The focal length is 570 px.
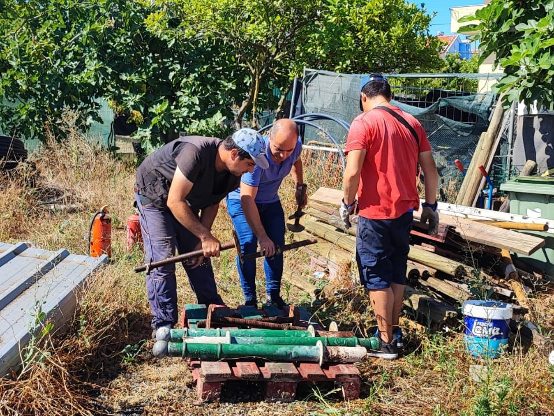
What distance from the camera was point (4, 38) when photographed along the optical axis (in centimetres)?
981

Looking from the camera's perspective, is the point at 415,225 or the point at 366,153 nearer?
the point at 366,153

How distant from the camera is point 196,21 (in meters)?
9.95

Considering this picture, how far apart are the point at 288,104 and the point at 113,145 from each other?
3672 millimetres

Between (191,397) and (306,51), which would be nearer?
(191,397)

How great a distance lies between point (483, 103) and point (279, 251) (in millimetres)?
4195

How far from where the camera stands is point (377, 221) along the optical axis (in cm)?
378

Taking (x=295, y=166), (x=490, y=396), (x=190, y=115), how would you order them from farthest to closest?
(x=190, y=115)
(x=295, y=166)
(x=490, y=396)

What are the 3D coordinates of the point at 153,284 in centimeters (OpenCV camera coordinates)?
(-86, 53, 392)

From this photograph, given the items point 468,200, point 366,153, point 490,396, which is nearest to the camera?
point 490,396

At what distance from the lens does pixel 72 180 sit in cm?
809

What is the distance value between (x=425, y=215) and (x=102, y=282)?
243 cm

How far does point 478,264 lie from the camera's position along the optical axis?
481cm

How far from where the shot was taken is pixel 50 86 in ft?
30.7

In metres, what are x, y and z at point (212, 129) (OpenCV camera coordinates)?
(-1.04, -1.26, 9.10)

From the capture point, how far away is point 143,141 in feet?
30.8

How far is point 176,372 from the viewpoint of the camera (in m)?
3.67

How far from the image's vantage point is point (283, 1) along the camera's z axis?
965 centimetres

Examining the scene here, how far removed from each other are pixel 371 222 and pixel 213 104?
6.26m

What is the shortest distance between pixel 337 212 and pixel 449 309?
1662 millimetres

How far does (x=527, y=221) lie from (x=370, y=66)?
6.72 meters

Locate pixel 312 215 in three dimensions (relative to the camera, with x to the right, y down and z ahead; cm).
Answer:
(38, 8, 608)

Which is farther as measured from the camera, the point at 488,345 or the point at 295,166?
the point at 295,166
